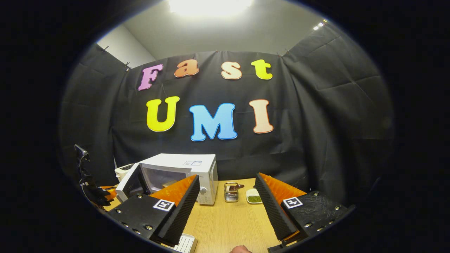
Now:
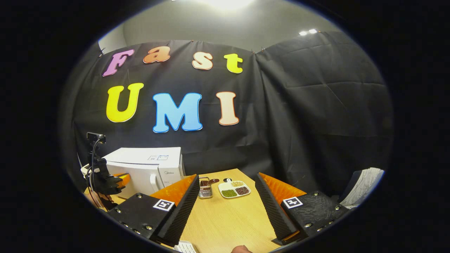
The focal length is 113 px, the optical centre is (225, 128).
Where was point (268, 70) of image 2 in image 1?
[297, 73]
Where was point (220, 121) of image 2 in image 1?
[255, 129]
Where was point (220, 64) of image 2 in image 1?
[249, 71]
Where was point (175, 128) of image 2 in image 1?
[212, 137]
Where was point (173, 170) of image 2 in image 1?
[203, 174]
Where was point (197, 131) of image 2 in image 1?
[232, 139]
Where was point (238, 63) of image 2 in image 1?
[267, 69]
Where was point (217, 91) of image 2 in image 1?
[249, 99]
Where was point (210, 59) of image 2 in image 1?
[238, 68]
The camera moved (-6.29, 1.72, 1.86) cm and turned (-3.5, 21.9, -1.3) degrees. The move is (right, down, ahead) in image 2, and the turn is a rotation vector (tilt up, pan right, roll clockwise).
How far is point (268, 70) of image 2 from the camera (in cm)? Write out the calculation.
Same point in image 1: (297, 73)
Lens distortion: too large to triangulate
Depth by eye ≈ 87.7 cm
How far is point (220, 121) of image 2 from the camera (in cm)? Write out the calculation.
Same point in image 1: (255, 129)
Lens distortion: small
Corrected for the turn = (255, 129) rotated by (3.5, -21.9, 1.3) degrees = (211, 122)
Shift in x = 211 - 220 = -9 px, too small to triangulate
Depth by eye ≈ 83.0 cm
